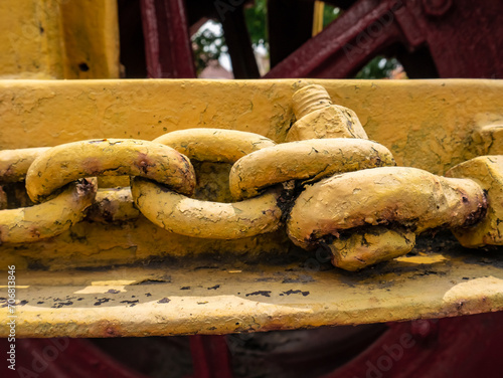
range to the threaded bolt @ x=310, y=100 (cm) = 23
